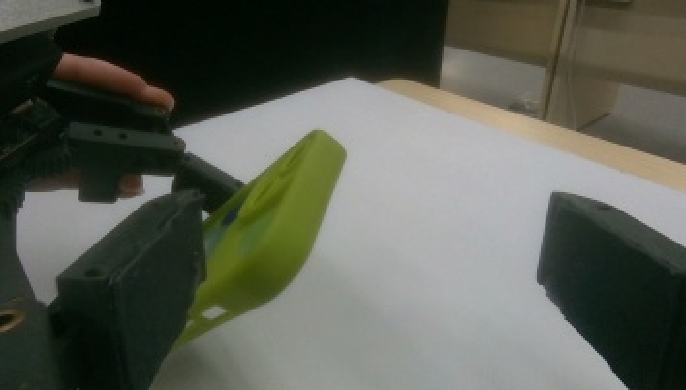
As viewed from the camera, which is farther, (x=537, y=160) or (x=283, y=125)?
(x=283, y=125)

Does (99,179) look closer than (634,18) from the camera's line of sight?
Yes

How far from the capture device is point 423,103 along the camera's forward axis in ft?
1.776

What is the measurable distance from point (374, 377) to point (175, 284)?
174 millimetres

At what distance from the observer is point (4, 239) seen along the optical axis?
137 millimetres

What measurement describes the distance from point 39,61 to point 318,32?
44.94 inches

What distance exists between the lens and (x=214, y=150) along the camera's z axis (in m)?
0.457

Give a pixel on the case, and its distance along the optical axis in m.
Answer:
(274, 227), 0.116 m

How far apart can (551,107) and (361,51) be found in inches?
34.28

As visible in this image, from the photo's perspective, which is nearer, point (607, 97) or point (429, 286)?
point (429, 286)

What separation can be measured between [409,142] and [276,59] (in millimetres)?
756

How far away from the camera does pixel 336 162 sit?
151mm

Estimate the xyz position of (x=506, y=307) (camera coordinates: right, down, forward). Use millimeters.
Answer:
(100, 68, 261)

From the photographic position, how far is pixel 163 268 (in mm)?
74

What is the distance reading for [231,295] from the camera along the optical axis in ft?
0.385

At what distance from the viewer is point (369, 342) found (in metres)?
0.245

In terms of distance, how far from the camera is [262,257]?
0.365 ft

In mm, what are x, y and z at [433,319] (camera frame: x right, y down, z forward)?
(54, 75, 257)
